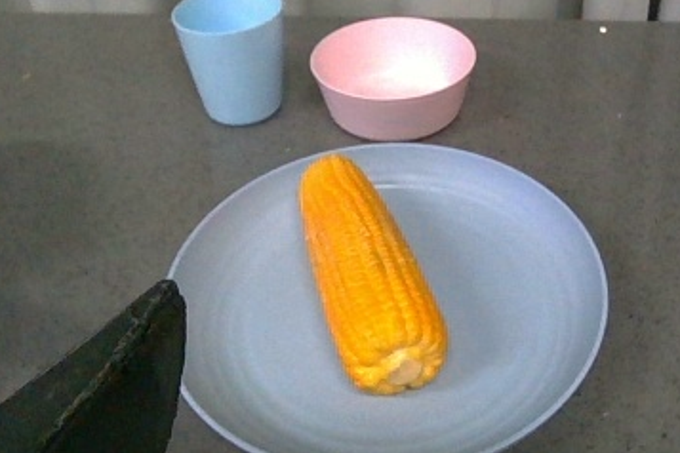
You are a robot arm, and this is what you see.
tool tip to the corn seen at 380,305 - 257 mm.
left or right the plate seen at 505,254 - Right.
depth of the plate seen at 505,254 - 437 mm.
